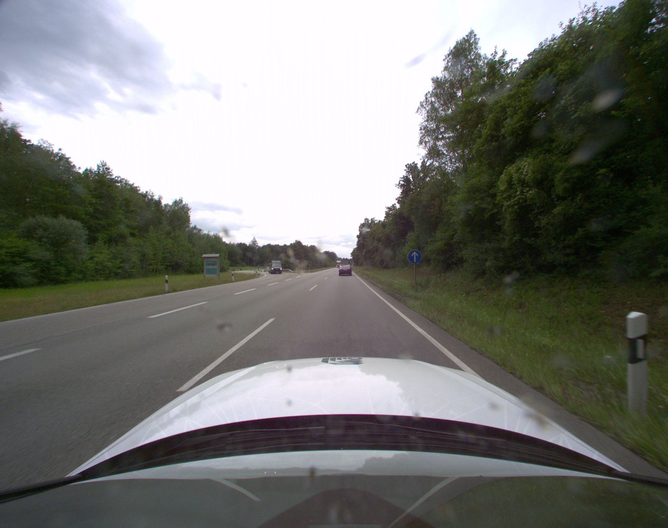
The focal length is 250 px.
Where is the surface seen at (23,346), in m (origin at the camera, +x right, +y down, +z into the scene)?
(-6.14, 1.61, 4.86)

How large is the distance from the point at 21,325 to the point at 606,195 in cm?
1593

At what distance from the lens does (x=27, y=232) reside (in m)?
22.6

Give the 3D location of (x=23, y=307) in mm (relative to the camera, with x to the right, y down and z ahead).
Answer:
(-13362, 1900, 10588)

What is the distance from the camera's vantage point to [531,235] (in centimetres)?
928

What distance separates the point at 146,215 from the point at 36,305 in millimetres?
42897

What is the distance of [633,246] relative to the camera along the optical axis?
19.9 feet

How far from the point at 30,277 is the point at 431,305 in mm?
30361

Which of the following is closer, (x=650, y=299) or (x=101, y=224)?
(x=650, y=299)

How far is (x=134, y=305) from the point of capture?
9991 mm

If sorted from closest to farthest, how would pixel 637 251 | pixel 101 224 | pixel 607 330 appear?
pixel 607 330 < pixel 637 251 < pixel 101 224

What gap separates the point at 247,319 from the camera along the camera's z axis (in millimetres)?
6923

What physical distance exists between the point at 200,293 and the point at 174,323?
27.6ft

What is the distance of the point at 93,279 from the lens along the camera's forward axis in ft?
90.8

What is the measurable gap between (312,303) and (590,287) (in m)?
8.37

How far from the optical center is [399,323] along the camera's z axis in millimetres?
6188

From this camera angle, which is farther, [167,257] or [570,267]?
[167,257]

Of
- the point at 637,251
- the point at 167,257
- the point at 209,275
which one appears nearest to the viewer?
the point at 637,251

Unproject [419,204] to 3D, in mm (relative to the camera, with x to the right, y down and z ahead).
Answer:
(6605, -4716, 20399)

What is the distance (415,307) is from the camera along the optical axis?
7961mm

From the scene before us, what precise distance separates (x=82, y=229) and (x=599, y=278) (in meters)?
37.7

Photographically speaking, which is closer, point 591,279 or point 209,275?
point 591,279

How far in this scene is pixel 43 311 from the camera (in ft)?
30.5
